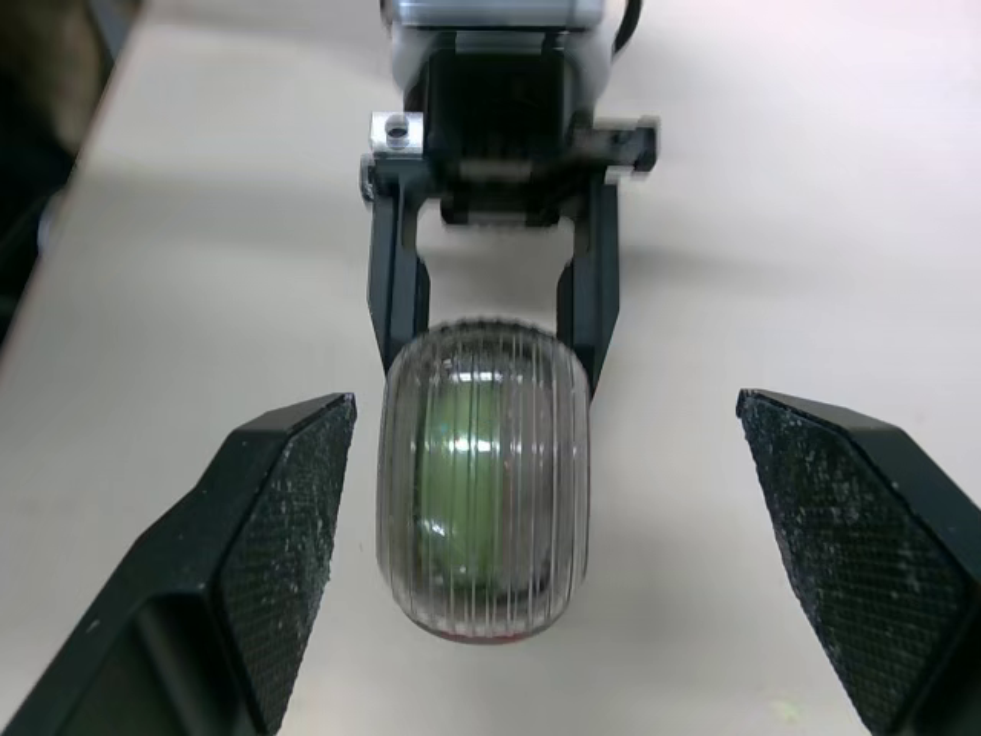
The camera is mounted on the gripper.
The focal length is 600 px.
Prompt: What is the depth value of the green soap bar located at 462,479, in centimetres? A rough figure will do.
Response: 12 centimetres.

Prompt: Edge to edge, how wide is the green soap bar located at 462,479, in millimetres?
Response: 17 millimetres.

